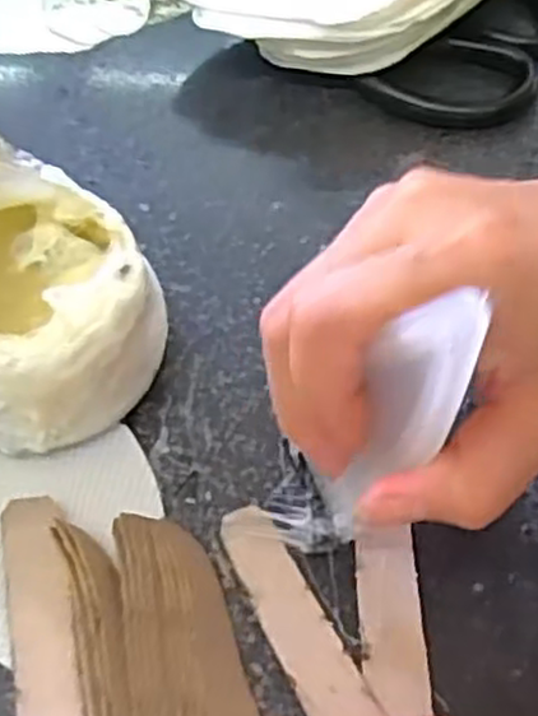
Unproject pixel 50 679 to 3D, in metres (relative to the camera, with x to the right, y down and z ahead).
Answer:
(-0.065, 0.095, 0.270)

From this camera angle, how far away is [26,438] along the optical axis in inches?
11.60

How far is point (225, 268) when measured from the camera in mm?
345

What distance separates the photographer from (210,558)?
0.292 m

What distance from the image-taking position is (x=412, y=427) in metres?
0.209

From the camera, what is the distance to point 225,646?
27.1cm

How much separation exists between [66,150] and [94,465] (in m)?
0.139

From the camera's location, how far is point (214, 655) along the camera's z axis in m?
0.268

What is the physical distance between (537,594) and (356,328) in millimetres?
143

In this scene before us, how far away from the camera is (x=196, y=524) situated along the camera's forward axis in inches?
11.74

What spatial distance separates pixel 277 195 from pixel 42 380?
0.136 metres

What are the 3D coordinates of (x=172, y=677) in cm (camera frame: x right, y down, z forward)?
(-2.8, 9.2, 26.1)

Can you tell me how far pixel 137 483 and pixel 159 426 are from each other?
0.023 metres

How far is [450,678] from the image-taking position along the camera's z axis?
0.912ft

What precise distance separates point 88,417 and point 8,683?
83 mm

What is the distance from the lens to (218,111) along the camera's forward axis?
1.262ft

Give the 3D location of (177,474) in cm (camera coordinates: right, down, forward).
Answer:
(-3.0, 3.9, 30.6)
